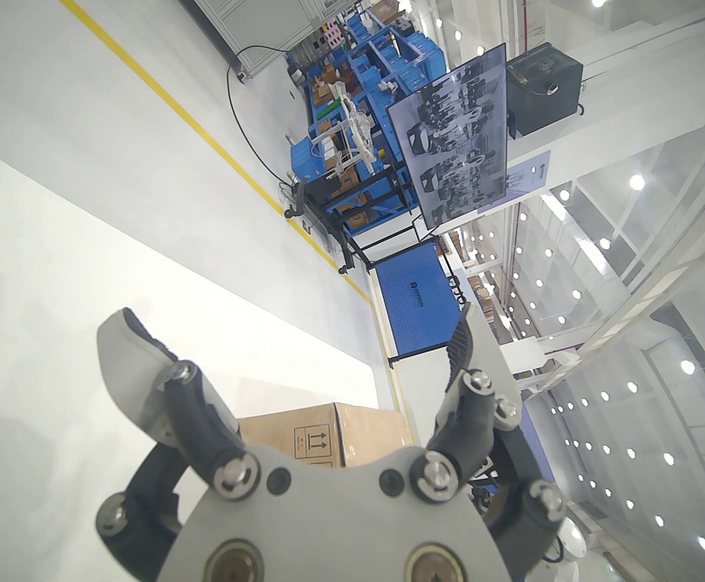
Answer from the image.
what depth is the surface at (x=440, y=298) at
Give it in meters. 3.357 m.
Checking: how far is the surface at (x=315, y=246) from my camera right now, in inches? 102.1 in.
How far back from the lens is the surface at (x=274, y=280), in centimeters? 176.4 cm.
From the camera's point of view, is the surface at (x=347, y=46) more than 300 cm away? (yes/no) Yes.
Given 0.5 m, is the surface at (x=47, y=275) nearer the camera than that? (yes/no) Yes.
